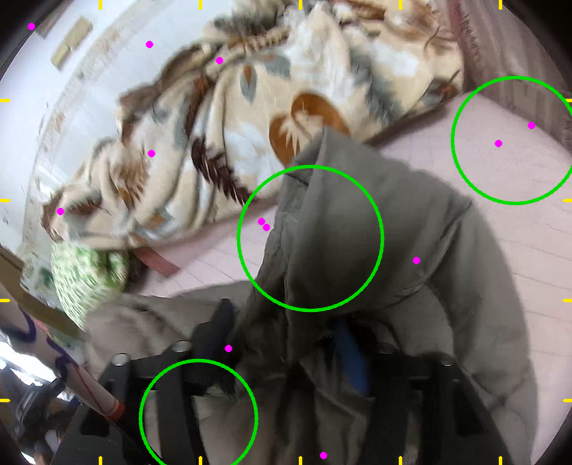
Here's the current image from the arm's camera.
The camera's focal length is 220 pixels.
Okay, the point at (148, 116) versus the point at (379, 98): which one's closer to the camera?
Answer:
The point at (379, 98).
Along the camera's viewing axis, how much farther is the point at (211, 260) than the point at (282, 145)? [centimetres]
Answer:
Approximately 11.2 cm.
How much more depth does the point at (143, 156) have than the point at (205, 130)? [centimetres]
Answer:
Approximately 4.6 cm.
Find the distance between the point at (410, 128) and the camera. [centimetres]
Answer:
Approximately 28.6 cm.
